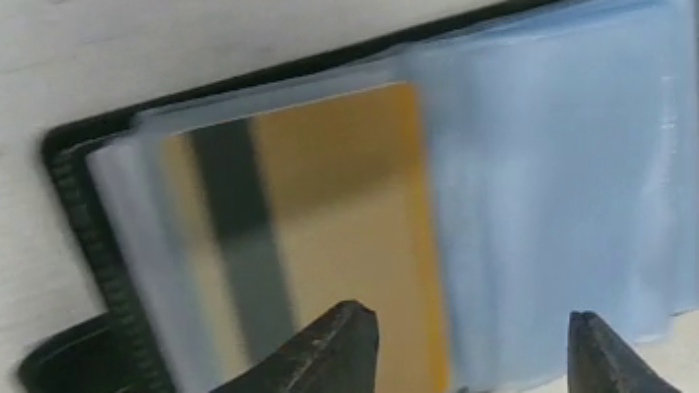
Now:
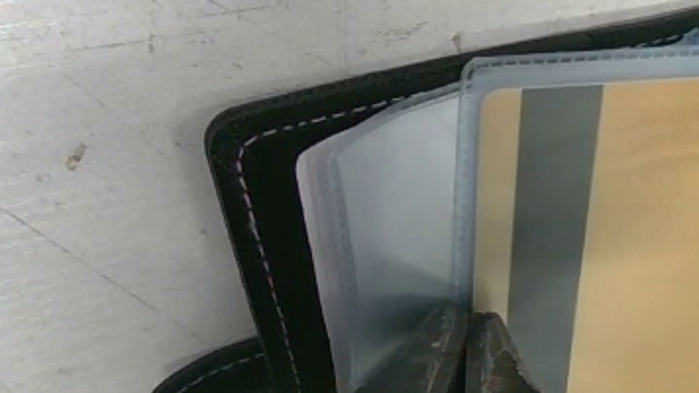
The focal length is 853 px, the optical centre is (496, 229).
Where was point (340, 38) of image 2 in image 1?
[177, 56]
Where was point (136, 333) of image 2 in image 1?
[51, 296]
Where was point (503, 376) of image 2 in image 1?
on the gripper
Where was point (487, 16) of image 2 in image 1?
[285, 33]
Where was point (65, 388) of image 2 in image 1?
out of view
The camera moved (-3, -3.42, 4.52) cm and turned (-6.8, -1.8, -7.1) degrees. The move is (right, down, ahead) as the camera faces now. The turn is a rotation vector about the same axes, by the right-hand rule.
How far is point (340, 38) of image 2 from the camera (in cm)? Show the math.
In image 1: (177, 56)
Lens distortion: small
Corrected for the turn = (177, 56) rotated by (6.8, 1.8, 7.1) degrees = (227, -88)
Shift in y = -88 − 38 = -126 px
Pixels from centre = -88 − 229 = -317 px
Depth = (focal length × move down − pixels from centre × move ahead) ÷ shift = (853 × (-3.42) − (-317) × 4.52) ÷ (-126) = (-2917.26 − (-1432.84)) ÷ (-126) = -1484.42 ÷ (-126) = 11.8 cm
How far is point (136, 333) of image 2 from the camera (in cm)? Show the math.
In image 1: (51, 296)
Lens distortion: small
Corrected for the turn = (51, 296) rotated by (6.8, 1.8, 7.1) degrees = (85, 142)
Shift in y = 142 − 333 = -191 px
Pixels from centre = 142 − 229 = -87 px
Depth = (focal length × move down − pixels from centre × move ahead) ÷ shift = (853 × (-3.42) − (-87) × 4.52) ÷ (-191) = (-2917.26 − (-393.24)) ÷ (-191) = -2524.02 ÷ (-191) = 13.2 cm
